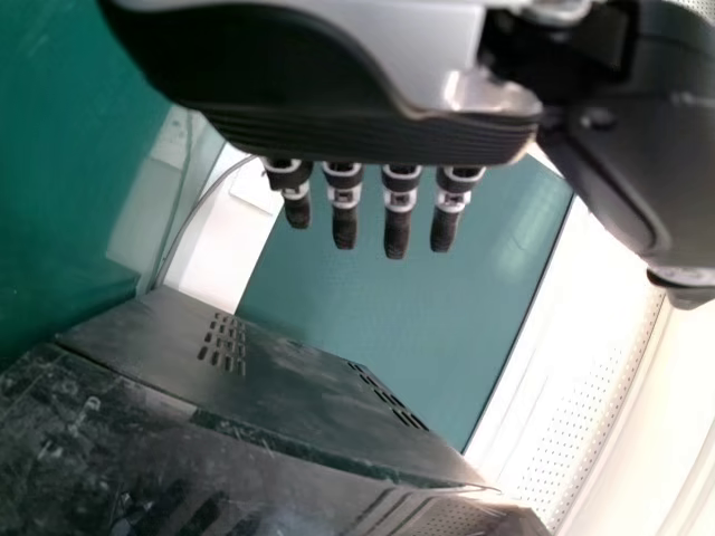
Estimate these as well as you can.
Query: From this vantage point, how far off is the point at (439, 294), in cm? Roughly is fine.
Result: It's roughly 79cm from the lens.
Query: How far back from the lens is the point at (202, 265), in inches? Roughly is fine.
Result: The point at (202, 265) sits about 23in away.
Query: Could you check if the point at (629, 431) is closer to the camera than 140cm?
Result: Yes
